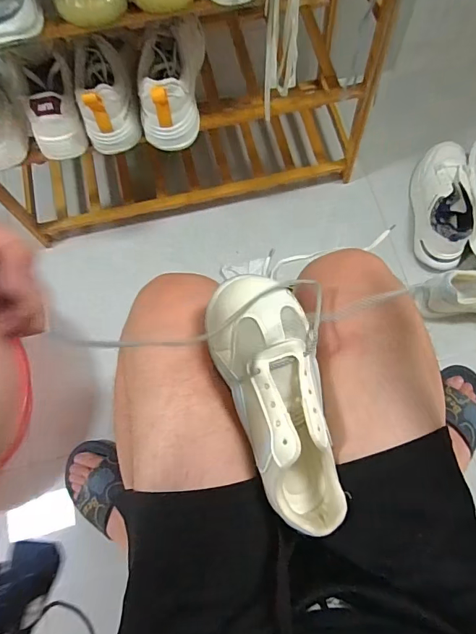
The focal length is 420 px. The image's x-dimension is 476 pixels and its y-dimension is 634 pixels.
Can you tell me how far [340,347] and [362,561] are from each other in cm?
20.3

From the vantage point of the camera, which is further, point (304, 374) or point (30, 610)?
point (304, 374)

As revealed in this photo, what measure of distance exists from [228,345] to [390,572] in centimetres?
25.9

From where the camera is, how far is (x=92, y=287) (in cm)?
86.8

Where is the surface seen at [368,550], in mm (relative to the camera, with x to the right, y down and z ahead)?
(124, 222, 383)

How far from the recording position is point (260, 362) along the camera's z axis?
36.8 centimetres

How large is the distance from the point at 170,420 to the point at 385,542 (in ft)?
0.775

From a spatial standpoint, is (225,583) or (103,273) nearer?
(225,583)

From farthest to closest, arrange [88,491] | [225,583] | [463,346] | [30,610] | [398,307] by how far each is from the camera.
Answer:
[463,346], [88,491], [398,307], [225,583], [30,610]

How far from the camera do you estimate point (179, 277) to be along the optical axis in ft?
1.559

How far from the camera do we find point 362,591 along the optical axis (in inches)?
14.33

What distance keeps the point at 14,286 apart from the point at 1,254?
17 millimetres

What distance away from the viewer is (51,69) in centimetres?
70.7

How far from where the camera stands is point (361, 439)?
38.9 centimetres

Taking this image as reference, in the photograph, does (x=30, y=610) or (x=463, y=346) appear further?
(x=463, y=346)

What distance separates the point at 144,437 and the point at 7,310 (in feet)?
0.746

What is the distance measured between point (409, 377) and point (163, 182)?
2.792 ft

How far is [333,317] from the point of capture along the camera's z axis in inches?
16.53

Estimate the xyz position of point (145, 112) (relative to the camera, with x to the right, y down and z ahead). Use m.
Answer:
(-0.142, -0.315, 0.690)

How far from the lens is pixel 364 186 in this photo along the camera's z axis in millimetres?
980

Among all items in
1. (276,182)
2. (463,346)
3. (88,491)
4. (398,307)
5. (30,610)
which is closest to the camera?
(30,610)

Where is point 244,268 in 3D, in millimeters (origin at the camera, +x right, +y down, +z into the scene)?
(17, -103, 921)

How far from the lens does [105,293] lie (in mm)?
870
